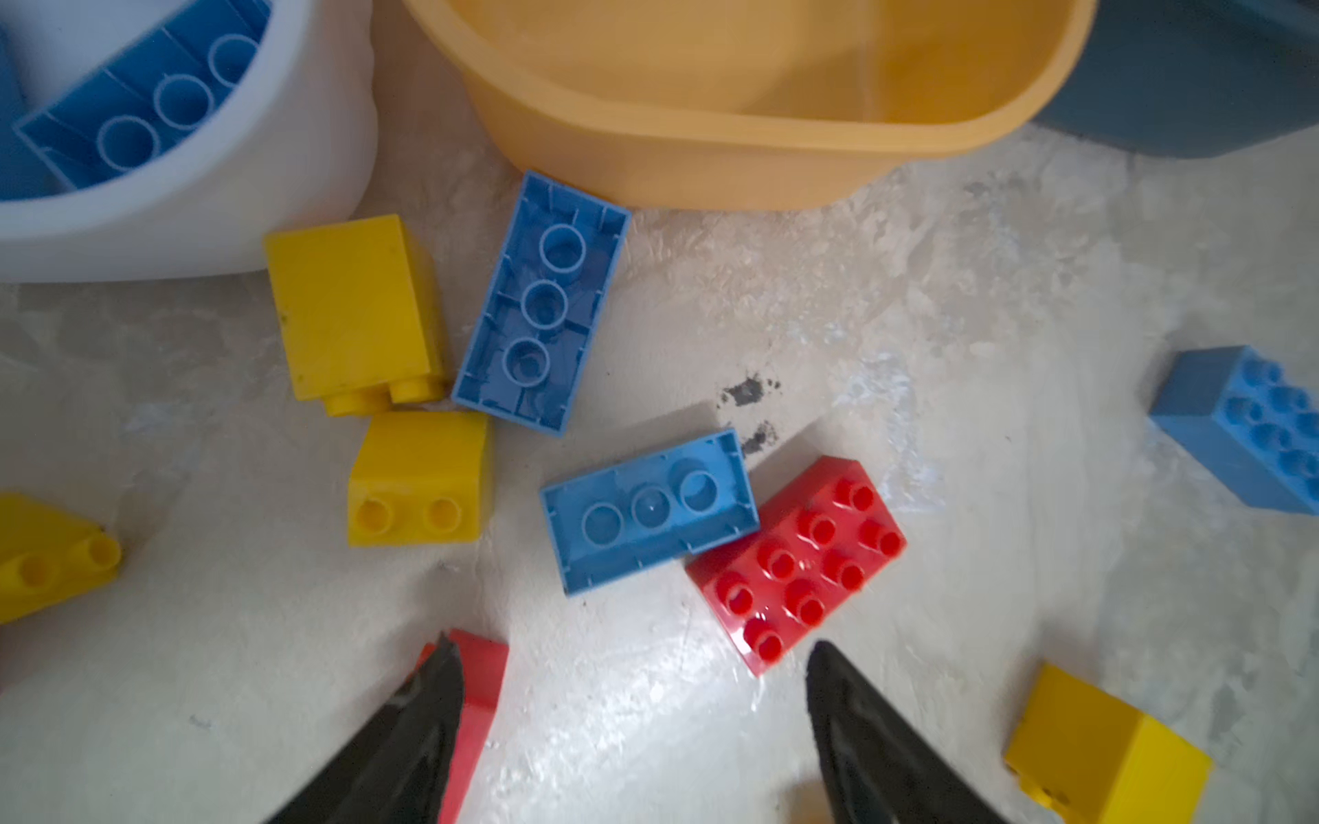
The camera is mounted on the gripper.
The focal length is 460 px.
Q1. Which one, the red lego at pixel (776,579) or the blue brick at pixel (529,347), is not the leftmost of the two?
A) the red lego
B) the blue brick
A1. A

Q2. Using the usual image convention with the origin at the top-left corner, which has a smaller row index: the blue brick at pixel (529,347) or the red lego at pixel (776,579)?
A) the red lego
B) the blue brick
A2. B

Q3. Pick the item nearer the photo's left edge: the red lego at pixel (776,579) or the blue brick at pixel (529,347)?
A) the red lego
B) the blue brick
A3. B

